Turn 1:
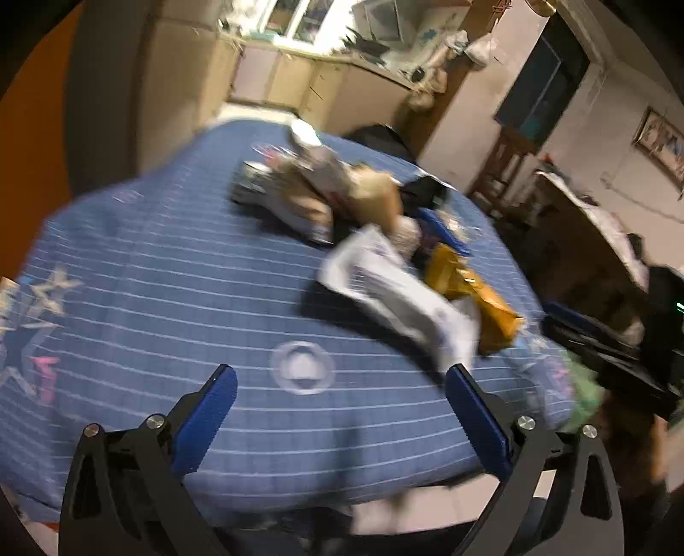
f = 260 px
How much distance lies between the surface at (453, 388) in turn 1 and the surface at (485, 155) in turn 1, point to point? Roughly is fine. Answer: approx 204 cm
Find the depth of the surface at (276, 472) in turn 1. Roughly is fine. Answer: The depth is 14 cm.
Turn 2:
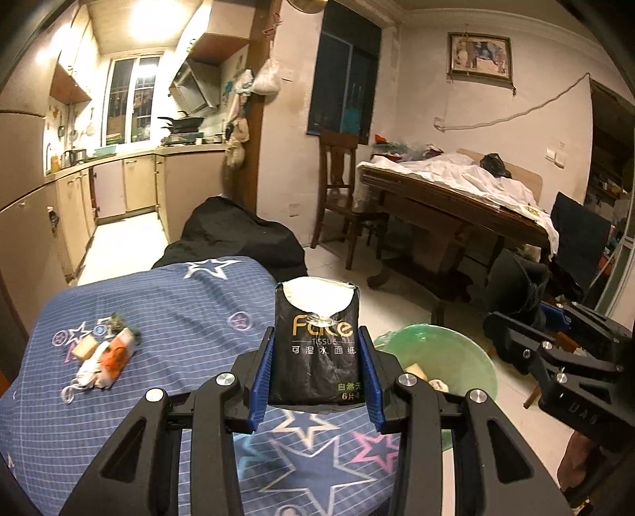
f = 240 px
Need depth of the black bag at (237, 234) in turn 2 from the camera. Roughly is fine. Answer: The depth is 125 cm.
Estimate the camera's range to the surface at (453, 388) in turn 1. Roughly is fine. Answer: I'd say 11 cm.
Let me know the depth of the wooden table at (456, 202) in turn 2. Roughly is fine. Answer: Around 72 cm.
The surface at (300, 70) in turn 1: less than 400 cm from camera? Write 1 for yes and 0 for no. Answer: 1
